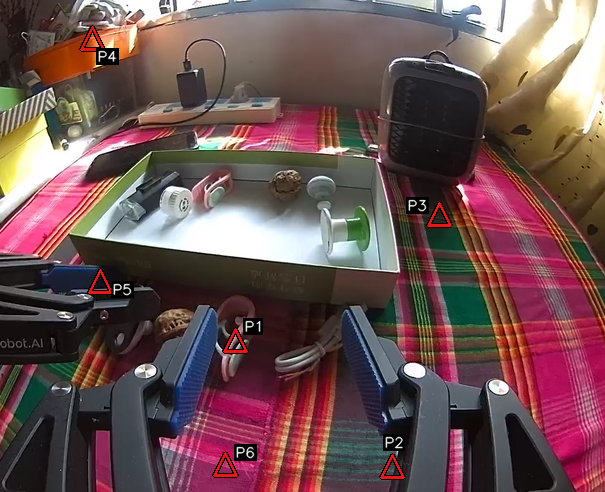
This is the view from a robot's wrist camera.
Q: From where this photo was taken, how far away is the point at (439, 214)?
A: 27.0 cm
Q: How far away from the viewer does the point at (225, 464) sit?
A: 11.5 cm
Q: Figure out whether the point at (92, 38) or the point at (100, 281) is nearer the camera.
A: the point at (100, 281)
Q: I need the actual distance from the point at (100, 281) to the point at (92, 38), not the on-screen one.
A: 50.9 cm
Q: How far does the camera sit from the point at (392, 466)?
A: 11.5 cm
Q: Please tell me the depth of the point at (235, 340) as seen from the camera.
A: 15.1 cm
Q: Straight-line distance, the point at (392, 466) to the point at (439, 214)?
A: 22.5 cm
